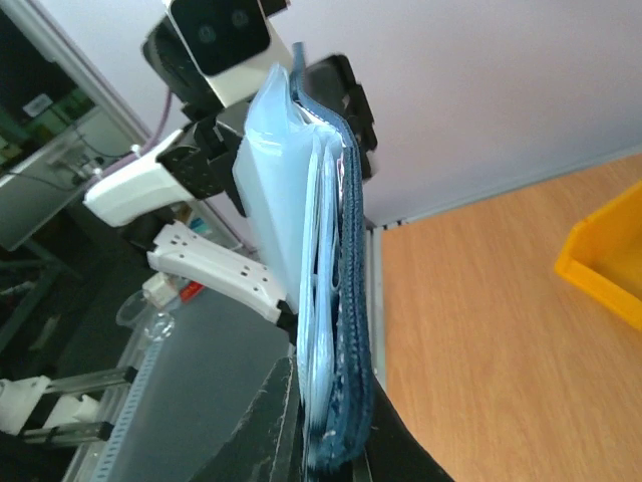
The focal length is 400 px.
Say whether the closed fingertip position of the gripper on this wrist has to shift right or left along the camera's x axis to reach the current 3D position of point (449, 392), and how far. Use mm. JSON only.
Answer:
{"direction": "right", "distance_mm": 167}

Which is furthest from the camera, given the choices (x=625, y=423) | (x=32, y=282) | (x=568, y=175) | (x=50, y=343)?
(x=32, y=282)

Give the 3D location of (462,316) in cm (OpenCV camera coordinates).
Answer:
(20.7, 11.2, 56.3)

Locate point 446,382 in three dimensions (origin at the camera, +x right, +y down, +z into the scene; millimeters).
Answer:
(167, 187, 511)

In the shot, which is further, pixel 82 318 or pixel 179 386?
pixel 82 318

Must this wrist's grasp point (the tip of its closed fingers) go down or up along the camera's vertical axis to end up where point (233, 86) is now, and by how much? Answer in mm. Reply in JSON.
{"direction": "up", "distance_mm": 120}

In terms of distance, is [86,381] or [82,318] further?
[82,318]

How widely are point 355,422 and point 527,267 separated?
58.5cm

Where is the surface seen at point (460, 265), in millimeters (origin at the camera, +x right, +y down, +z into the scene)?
(227, 44, 625)

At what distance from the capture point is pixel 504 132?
681mm

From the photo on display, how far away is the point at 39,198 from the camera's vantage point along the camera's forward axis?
0.847 m

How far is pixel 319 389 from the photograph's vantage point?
0.067 meters

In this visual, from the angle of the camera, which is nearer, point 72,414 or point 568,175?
point 568,175

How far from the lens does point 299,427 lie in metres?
0.068

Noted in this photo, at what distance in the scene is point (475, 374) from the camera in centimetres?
50.0

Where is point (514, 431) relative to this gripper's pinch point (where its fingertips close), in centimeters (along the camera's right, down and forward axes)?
(21.8, 18.2, 34.1)

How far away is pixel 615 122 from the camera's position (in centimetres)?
65.0

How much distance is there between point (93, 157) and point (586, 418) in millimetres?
987

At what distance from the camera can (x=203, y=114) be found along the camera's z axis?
0.313 meters

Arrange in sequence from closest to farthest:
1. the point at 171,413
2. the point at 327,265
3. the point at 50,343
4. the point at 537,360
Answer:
the point at 327,265
the point at 537,360
the point at 171,413
the point at 50,343

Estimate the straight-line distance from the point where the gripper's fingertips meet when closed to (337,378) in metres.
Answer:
0.031

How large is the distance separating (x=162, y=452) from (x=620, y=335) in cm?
68.8

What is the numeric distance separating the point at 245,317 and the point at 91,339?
2.457 metres

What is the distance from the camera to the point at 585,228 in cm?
47.9

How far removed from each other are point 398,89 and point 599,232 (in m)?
0.360

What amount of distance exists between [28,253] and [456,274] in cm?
380.7

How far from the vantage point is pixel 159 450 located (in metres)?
0.659
